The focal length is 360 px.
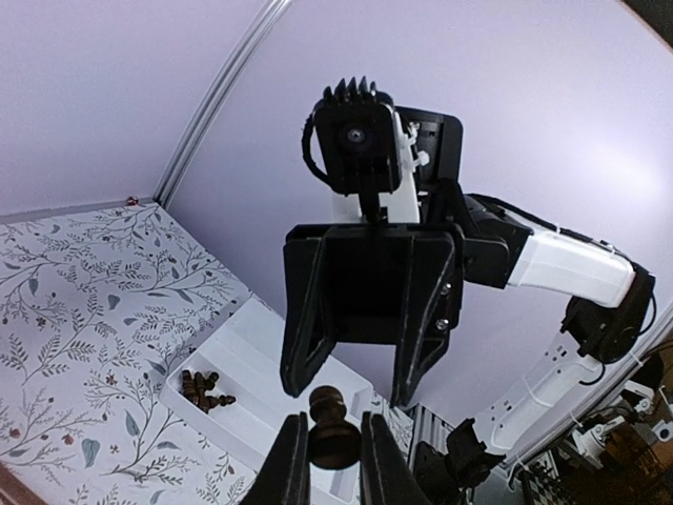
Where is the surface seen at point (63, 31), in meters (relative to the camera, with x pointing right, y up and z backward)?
(-0.348, 0.279, -0.312)

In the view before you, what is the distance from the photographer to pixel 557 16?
19.04 inches

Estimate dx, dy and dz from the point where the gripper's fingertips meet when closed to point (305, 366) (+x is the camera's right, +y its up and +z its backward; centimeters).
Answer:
(-1.2, 0.1, -5.4)

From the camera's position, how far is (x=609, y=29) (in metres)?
0.46

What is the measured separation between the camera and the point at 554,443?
1.977 ft

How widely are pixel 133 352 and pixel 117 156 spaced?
14.98 inches

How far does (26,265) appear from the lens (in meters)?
0.36

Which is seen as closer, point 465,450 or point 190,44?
point 465,450

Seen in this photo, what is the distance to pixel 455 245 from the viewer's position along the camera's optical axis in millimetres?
183

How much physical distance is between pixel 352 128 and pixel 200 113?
2.148ft

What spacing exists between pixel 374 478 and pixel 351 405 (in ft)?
1.81

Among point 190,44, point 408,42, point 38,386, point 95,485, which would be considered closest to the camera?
point 95,485

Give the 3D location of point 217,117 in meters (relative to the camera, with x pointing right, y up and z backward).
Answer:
(-0.248, 0.277, -0.705)

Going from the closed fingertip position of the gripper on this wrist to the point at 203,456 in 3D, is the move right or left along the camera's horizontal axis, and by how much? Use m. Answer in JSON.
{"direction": "left", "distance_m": 0.146}

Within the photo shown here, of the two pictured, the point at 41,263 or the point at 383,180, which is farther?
the point at 41,263

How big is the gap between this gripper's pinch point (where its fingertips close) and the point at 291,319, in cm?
6.3

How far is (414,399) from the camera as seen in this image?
705 millimetres

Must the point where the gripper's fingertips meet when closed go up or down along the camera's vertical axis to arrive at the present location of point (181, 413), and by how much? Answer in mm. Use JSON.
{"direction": "down", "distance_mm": 141}

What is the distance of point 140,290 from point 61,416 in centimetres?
24.9

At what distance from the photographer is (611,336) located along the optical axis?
1.045ft

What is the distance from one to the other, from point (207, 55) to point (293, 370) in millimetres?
654

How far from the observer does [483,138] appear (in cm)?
57.3

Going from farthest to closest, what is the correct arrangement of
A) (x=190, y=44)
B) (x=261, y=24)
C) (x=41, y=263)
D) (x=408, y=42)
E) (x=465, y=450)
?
1. (x=261, y=24)
2. (x=408, y=42)
3. (x=190, y=44)
4. (x=465, y=450)
5. (x=41, y=263)

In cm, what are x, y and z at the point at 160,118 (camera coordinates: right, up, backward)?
(-33.2, 24.7, -60.3)

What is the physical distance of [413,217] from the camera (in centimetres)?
21.5

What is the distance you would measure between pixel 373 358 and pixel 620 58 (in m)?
0.78

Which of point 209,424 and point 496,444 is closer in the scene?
point 209,424
